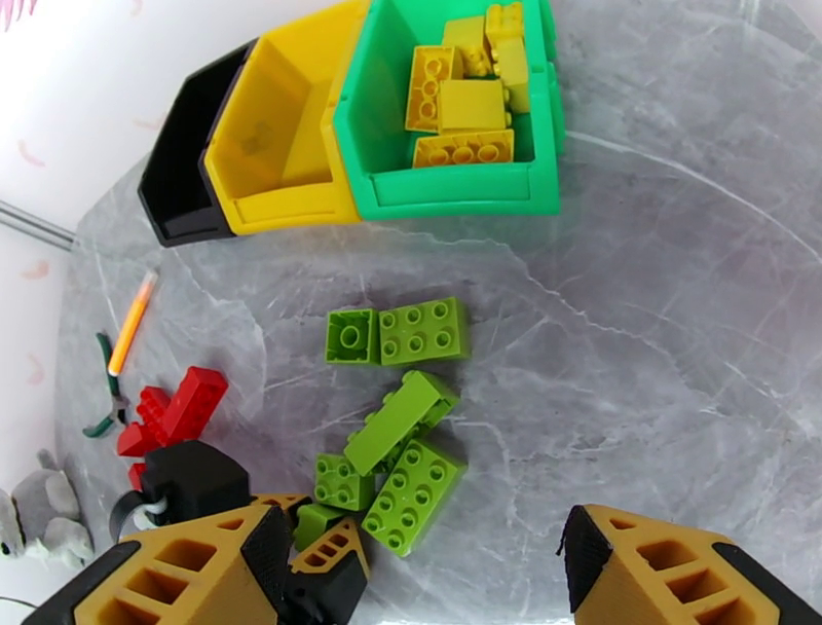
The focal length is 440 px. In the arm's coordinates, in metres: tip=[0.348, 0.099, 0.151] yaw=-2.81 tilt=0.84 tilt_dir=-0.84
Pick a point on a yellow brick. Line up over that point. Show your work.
Yellow brick: at (512, 64)
Going straight down, the gripper lands at: (535, 473)
Gap right in the picture: about 0.017 m, ignoring height (the point only appears left of the landing spot because of the viewpoint)
Gap up in the picture: about 0.243 m
Picture right, in the arm's axes = (cos(yaw), sin(yaw)) = (cos(-2.81), sin(-2.81)) = (-0.946, -0.326)
Picture up, in the arm's axes = (-sin(yaw), cos(yaw)) = (0.326, -0.946)
Move = gap right * picture right + gap up * picture up = 0.017 * (-0.946, -0.326) + 0.243 * (0.326, -0.946) = (0.063, -0.235) m
New position = tip + move = (0.348, 0.099) + (0.063, -0.235) = (0.411, -0.136) m
Distance to move = sqrt(0.063^2 + (-0.235)^2) = 0.243 m
Already lined up (within 0.02 m)? 0.243 >= 0.02, so no
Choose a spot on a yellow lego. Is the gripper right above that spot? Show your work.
Yellow lego: at (466, 148)
Going straight down, the gripper lands at: (535, 473)
Gap right in the picture: about -0.022 m
Gap up in the picture: about 0.187 m
Picture right, in the arm's axes = (cos(yaw), sin(yaw)) = (cos(-2.81), sin(-2.81)) = (-0.946, -0.326)
Picture up, in the arm's axes = (-sin(yaw), cos(yaw)) = (0.326, -0.946)
Move = gap right * picture right + gap up * picture up = -0.022 * (-0.946, -0.326) + 0.187 * (0.326, -0.946) = (0.082, -0.170) m
New position = tip + move = (0.348, 0.099) + (0.082, -0.170) = (0.430, -0.071) m
Distance to move = sqrt(0.082^2 + (-0.170)^2) = 0.189 m
Lined up (within 0.02 m)? 0.189 >= 0.02, so no
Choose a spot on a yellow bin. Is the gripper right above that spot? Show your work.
Yellow bin: at (272, 161)
Going straight down, the gripper lands at: (535, 473)
Gap right in the picture: about -0.188 m
Gap up in the picture: about 0.236 m
Picture right, in the arm's axes = (cos(yaw), sin(yaw)) = (cos(-2.81), sin(-2.81)) = (-0.946, -0.326)
Picture up, in the arm's axes = (-sin(yaw), cos(yaw)) = (0.326, -0.946)
Move = gap right * picture right + gap up * picture up = -0.188 * (-0.946, -0.326) + 0.236 * (0.326, -0.946) = (0.255, -0.162) m
New position = tip + move = (0.348, 0.099) + (0.255, -0.162) = (0.603, -0.063) m
Distance to move = sqrt(0.255^2 + (-0.162)^2) = 0.302 m
Lined up (within 0.02 m)? 0.302 >= 0.02, so no
